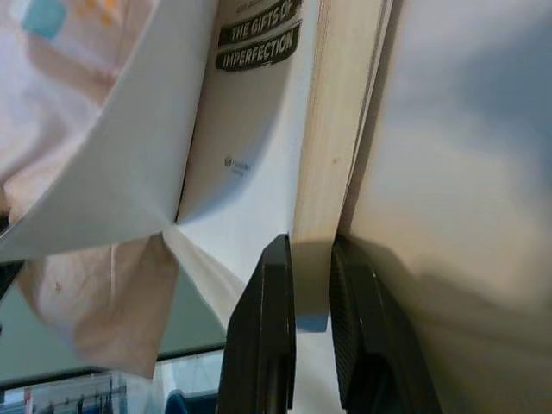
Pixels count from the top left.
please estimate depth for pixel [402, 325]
7.4 cm
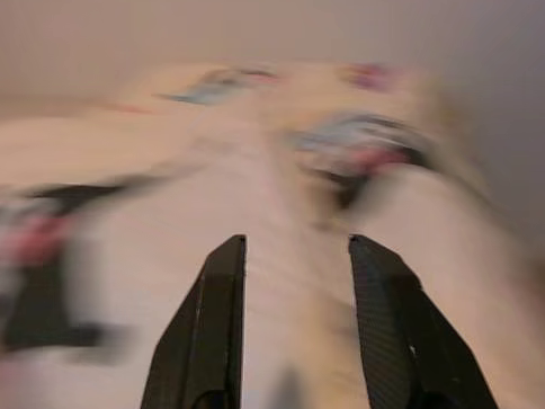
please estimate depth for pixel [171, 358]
7.4 cm
